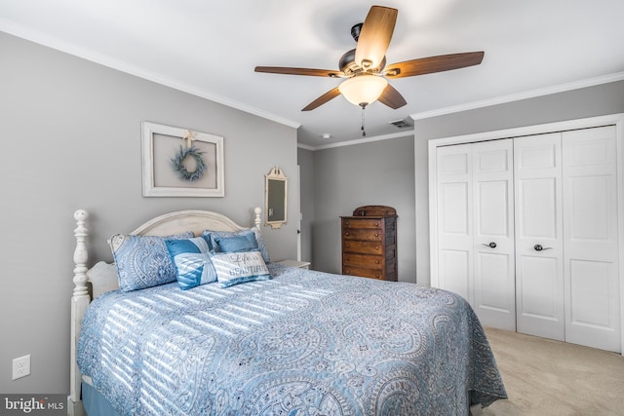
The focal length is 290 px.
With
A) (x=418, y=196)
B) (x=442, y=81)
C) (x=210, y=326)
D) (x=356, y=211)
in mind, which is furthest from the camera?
(x=356, y=211)

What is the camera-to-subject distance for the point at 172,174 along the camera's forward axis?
8.84 feet

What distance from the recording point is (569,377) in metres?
2.33

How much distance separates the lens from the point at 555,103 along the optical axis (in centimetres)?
295

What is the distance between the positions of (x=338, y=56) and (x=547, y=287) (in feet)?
10.1

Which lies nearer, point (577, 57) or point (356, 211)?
point (577, 57)

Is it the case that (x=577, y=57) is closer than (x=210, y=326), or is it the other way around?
(x=210, y=326)

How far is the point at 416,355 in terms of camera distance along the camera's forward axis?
1168 millimetres

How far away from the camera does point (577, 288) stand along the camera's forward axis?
9.43 ft

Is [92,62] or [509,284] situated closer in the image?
[92,62]

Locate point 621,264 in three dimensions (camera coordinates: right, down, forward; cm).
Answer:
(283, 52, 268)

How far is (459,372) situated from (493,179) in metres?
2.44

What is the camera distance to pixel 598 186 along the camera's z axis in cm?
276

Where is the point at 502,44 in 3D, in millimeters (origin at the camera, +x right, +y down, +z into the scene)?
(1400, -1203, 2156)

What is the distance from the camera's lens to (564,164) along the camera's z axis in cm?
291

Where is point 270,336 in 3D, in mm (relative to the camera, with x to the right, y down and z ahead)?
(-183, 569, 1297)

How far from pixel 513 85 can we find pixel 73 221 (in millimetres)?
3969

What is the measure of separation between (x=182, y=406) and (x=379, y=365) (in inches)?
31.6

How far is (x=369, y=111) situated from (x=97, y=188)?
115 inches

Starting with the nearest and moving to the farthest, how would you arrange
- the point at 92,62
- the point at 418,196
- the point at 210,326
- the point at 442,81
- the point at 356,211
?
1. the point at 210,326
2. the point at 92,62
3. the point at 442,81
4. the point at 418,196
5. the point at 356,211

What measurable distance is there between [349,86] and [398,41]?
0.62m

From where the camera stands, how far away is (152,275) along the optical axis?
6.91ft

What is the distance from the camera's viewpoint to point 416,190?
3.81 meters
